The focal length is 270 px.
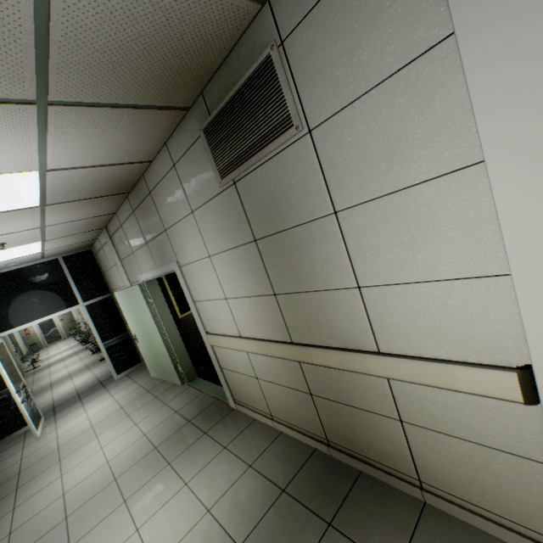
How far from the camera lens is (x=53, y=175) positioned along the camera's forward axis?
98.3 inches

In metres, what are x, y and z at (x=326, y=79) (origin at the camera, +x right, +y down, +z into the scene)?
(0.28, -0.99, 1.40)

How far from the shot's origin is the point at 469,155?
1.11m

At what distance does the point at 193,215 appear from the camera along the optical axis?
2820mm

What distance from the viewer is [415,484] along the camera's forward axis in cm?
194

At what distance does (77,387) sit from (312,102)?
8881mm

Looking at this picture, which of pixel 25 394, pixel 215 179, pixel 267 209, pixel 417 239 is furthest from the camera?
pixel 25 394

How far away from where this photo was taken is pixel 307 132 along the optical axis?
158 centimetres

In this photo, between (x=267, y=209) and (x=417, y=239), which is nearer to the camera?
(x=417, y=239)

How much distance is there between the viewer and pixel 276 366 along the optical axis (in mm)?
2703

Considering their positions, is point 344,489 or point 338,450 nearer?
point 344,489

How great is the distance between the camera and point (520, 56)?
0.91m

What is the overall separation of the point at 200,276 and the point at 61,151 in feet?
5.46

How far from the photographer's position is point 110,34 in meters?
1.32

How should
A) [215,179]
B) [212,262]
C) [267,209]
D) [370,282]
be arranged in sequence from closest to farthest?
[370,282]
[267,209]
[215,179]
[212,262]

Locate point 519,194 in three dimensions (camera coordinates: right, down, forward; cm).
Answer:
(93, -29, 102)

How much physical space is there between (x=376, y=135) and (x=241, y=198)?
115 cm

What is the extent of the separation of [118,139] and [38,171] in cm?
78

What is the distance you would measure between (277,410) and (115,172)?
3133mm

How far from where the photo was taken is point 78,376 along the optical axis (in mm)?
8305

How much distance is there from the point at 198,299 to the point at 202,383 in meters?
2.16

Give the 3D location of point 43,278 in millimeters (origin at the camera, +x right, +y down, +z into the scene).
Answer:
(-5133, 162, 6117)

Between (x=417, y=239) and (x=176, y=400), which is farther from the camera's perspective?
(x=176, y=400)
